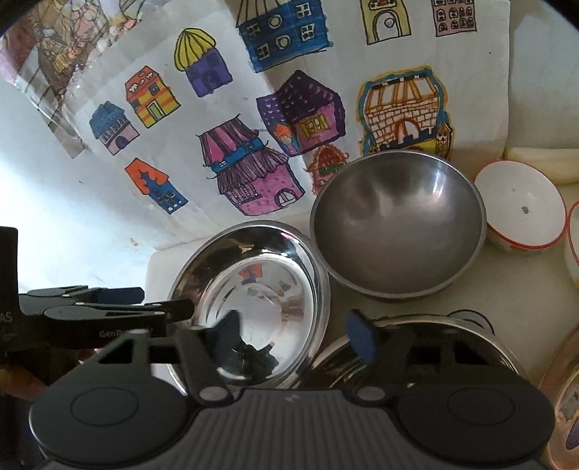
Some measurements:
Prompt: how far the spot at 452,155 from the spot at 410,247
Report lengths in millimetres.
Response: Roughly 101 millimetres.

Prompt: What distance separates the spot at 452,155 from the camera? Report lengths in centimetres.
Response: Roughly 19.9 centimetres.

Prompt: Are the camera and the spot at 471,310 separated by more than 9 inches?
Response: No.

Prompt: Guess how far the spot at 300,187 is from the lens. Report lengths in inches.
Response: Roughly 10.0 inches.

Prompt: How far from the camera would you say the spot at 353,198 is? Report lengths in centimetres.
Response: Roughly 20.5 centimetres.

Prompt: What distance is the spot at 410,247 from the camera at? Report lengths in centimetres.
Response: Roughly 18.3 centimetres.

